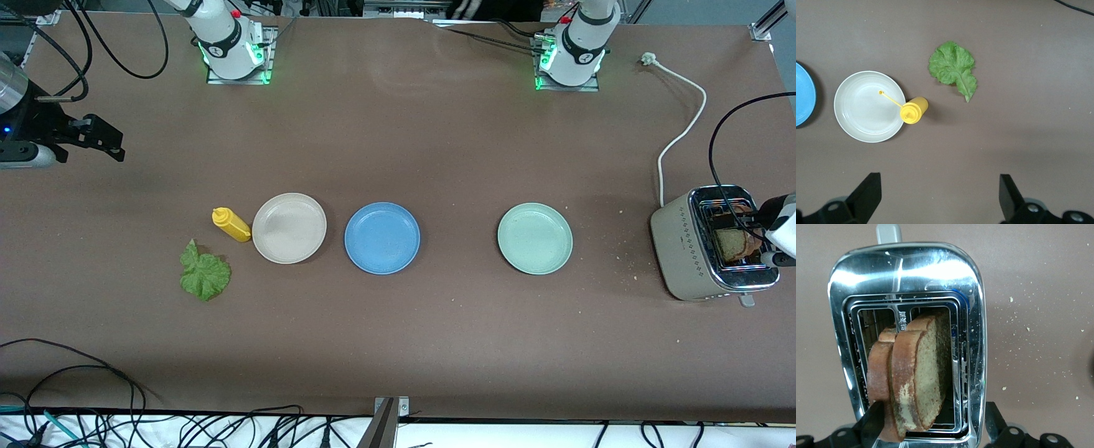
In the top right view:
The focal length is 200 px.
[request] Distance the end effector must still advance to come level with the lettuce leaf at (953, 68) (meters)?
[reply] 0.405m
